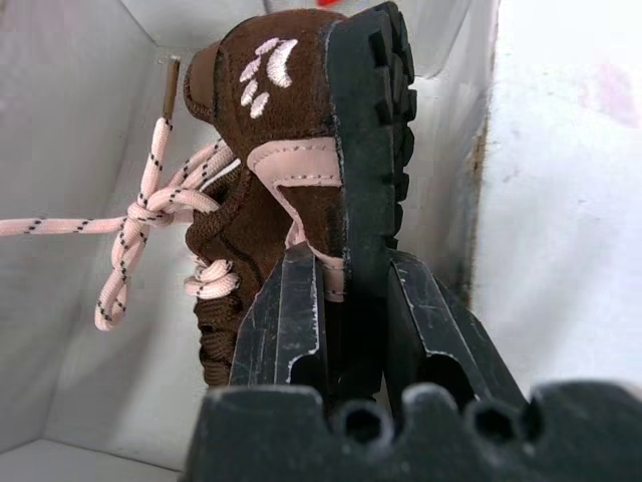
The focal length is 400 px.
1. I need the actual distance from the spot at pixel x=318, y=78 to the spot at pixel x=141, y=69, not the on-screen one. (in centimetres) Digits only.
19.0
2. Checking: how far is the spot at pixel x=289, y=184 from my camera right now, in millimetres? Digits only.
91
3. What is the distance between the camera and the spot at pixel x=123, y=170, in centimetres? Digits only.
22.8
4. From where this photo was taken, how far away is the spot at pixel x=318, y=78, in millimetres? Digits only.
84
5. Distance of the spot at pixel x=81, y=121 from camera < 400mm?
Yes
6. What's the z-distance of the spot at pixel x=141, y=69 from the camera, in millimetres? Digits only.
230
